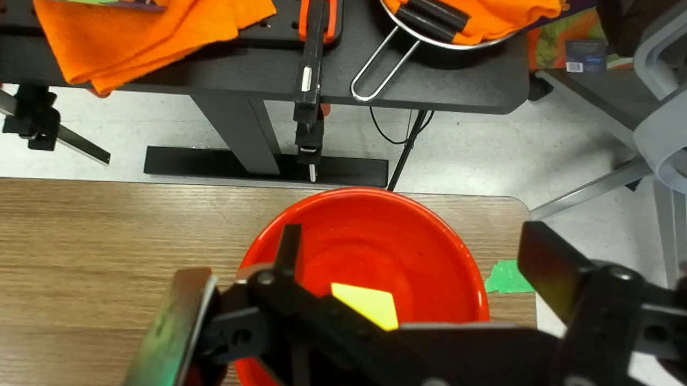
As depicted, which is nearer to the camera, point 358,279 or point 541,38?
point 358,279

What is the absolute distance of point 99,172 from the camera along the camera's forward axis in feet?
3.388

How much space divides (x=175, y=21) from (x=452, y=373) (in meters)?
0.322

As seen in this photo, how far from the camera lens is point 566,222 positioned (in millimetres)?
1054

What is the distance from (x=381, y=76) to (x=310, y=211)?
0.140 meters

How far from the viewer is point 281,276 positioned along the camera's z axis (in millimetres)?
119

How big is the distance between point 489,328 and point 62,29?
0.351 meters

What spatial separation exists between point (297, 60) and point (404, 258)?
18.5 cm

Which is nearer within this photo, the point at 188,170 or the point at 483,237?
the point at 483,237

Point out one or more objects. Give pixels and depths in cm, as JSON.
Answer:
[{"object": "bowl", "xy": [428, 259], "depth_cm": 28.8}]

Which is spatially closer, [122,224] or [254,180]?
[122,224]

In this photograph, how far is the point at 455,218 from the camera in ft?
1.062

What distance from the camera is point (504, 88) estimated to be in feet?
1.121

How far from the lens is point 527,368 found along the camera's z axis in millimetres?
85

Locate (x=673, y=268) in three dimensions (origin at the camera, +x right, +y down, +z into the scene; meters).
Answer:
(0.830, 0.190, 1.005)

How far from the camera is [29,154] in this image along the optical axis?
40.69 inches

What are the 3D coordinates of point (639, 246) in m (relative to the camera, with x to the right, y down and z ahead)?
(0.780, 0.140, 1.050)

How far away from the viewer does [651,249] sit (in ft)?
3.443
